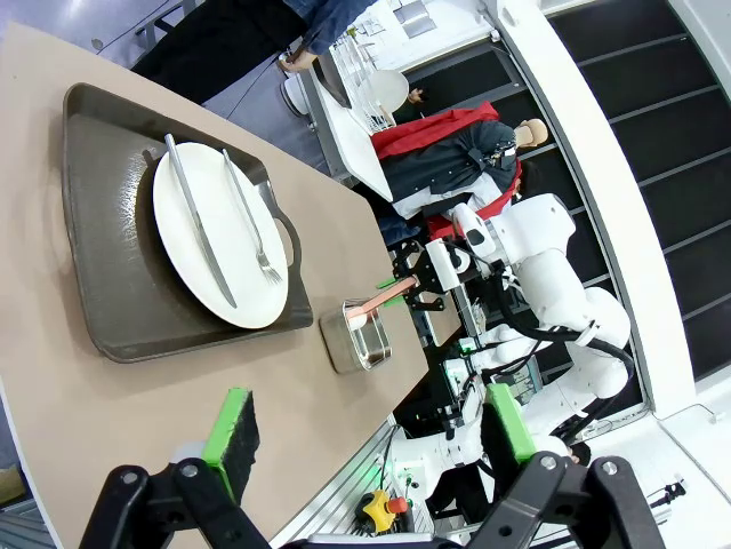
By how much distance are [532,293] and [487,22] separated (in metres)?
5.392

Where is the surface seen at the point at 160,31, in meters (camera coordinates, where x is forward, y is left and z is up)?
(1.654, 1.031, 1.259)

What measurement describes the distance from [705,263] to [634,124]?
179.6 cm

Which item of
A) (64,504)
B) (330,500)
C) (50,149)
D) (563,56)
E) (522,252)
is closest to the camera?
(64,504)

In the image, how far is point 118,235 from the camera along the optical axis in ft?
1.165

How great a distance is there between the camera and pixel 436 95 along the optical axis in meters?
5.041

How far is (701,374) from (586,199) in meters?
2.505

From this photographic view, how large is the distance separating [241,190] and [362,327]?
1.285 feet

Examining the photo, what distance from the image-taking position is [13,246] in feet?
0.800

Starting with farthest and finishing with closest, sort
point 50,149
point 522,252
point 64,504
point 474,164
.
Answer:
point 474,164
point 522,252
point 50,149
point 64,504

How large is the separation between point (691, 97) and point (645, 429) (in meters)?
3.927

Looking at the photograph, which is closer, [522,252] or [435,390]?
[522,252]

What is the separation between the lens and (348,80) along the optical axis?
1824 millimetres

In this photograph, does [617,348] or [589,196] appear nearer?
[617,348]

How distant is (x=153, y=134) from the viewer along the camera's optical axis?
0.435 m

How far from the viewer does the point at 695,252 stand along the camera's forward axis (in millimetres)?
3615

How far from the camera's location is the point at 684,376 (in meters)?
3.596

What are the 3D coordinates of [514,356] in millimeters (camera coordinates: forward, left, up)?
(2164, -825, -414)

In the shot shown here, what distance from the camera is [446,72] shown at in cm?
498.6

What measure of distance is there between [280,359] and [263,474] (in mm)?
170

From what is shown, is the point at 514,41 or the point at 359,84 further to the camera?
the point at 514,41

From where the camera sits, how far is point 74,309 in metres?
0.289

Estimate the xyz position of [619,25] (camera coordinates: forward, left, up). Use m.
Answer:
(3.825, -3.224, 3.223)
